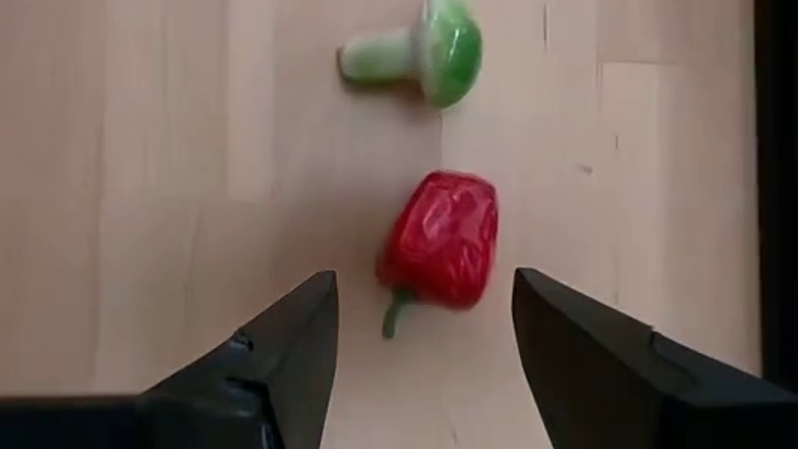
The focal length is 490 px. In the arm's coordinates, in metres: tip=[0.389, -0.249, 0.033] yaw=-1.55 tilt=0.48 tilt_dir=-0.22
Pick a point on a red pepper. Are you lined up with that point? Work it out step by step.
Red pepper: at (442, 239)
Going straight down, the gripper lands at: (412, 296)
Error right in the picture ≈ 0.007 m
Error up in the picture ≈ 0.013 m
Picture right, in the arm's axes = (cos(yaw), sin(yaw)) = (cos(-1.55), sin(-1.55)) = (0.021, -1.000)
Picture up, in the arm's axes = (-sin(yaw), cos(yaw)) = (1.000, 0.021)
Move = error right × picture right + error up × picture up = 0.007 × (0.021, -1.000) + 0.013 × (1.000, 0.021) = (0.013, -0.007) m
New position = tip + move = (0.389, -0.249) + (0.013, -0.007) = (0.402, -0.256) m
Length of the move = √(0.013² + (-0.007)²) = 0.015 m
Lined up (within 0.02 m)? 0.015 < 0.02, so yes
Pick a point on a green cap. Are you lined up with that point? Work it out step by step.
Green cap: at (426, 54)
Going straight down, the gripper lands at: (412, 296)
Error right in the picture ≈ 0.002 m
Error up in the picture ≈ 0.057 m
Picture right, in the arm's axes = (cos(yaw), sin(yaw)) = (cos(-1.55), sin(-1.55)) = (0.021, -1.000)
Picture up, in the arm's axes = (-sin(yaw), cos(yaw)) = (1.000, 0.021)
Move = error right × picture right + error up × picture up = 0.002 × (0.021, -1.000) + 0.057 × (1.000, 0.021) = (0.057, -0.001) m
New position = tip + move = (0.389, -0.249) + (0.057, -0.001) = (0.446, -0.250) m
Length of the move = √(0.057² + (-0.001)²) = 0.057 m
Lined up (within 0.02 m)? 0.057 ≥ 0.02, so no
